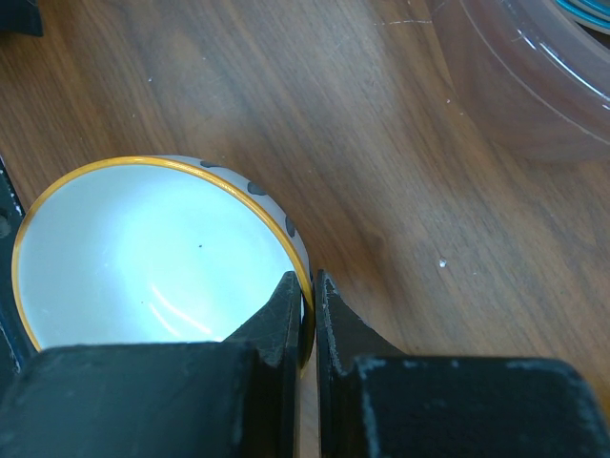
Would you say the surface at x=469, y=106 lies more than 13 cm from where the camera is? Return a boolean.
True

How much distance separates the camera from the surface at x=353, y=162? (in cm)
25.5 cm

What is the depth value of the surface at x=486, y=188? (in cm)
23.8 cm

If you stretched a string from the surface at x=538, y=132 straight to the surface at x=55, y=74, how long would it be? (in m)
0.363 m

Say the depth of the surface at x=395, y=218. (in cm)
25.1 cm

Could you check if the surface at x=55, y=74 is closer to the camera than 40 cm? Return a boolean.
True

